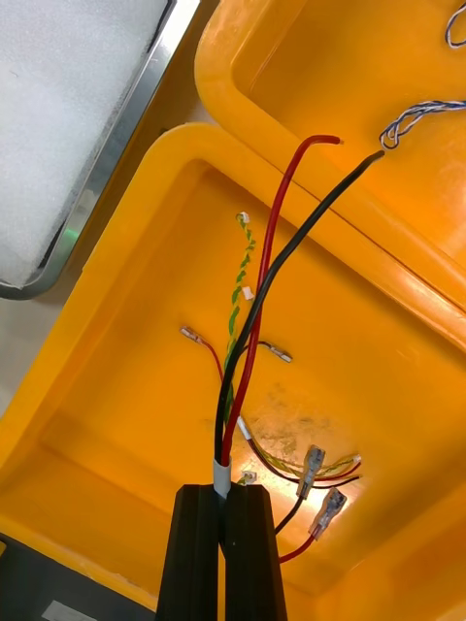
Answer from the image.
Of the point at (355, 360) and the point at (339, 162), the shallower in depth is the point at (339, 162).
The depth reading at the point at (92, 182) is 22 centimeters.
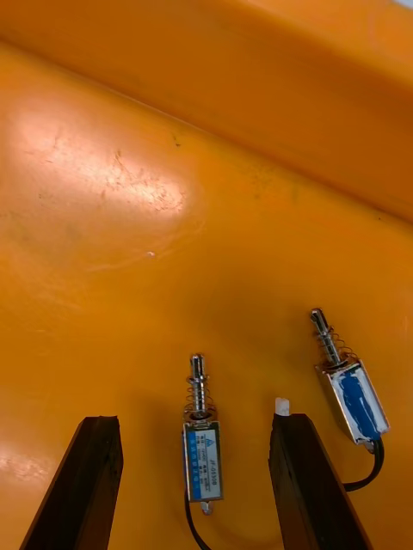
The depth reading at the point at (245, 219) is 14 centimeters.
